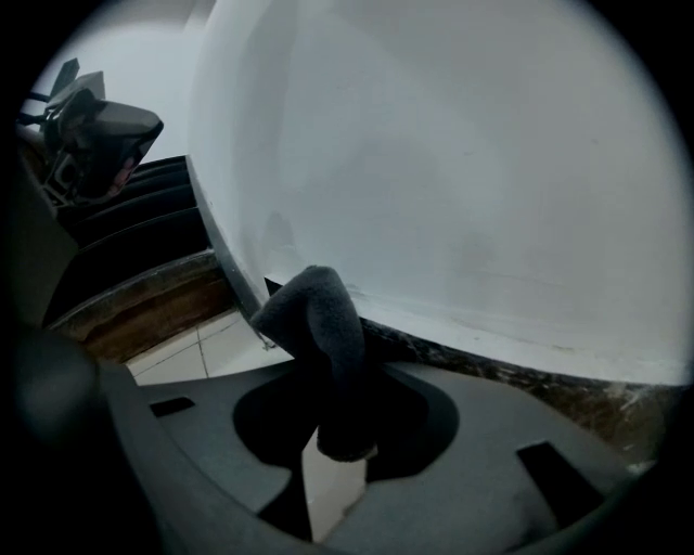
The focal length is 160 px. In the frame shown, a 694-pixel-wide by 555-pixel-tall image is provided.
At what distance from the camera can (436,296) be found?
0.323ft

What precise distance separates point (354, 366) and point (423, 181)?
0.386ft

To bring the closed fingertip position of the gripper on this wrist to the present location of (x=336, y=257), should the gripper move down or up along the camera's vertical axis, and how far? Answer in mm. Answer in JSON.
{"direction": "up", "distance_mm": 66}

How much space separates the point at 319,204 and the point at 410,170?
80 mm

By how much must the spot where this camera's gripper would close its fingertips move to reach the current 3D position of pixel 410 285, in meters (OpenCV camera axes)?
(0.050, -0.044, 0.002)

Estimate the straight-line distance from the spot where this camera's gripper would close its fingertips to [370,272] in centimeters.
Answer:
6.1

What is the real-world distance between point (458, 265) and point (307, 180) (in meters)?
0.14

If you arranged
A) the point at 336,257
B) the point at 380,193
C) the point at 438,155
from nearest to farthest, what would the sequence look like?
1. the point at 438,155
2. the point at 380,193
3. the point at 336,257

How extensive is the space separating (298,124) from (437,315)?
7.73 inches

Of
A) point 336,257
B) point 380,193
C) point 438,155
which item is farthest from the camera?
point 336,257

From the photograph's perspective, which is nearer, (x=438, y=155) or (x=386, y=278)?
(x=438, y=155)

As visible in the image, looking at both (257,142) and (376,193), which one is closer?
(376,193)

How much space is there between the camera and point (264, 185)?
179 millimetres

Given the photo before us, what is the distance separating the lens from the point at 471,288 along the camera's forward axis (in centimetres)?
8.3

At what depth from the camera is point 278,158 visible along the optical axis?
0.15m

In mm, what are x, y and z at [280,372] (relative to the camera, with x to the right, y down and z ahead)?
(-33, 49, 69)

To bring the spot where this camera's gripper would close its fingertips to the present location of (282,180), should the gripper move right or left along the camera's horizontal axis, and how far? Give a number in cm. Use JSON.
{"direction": "left", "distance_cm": 6.2}

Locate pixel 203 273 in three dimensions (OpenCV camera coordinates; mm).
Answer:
(-356, 4, 327)

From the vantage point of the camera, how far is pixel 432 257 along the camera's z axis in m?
0.09

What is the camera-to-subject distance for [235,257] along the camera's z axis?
335 mm

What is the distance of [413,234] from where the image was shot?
95 mm

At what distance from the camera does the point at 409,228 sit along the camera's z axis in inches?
3.75

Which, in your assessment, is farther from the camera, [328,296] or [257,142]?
[257,142]

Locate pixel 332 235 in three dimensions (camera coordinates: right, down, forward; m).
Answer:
(-0.013, -0.031, 0.136)

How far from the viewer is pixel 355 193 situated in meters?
0.11

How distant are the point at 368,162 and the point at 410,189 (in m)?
0.03

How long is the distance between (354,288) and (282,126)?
0.18 metres
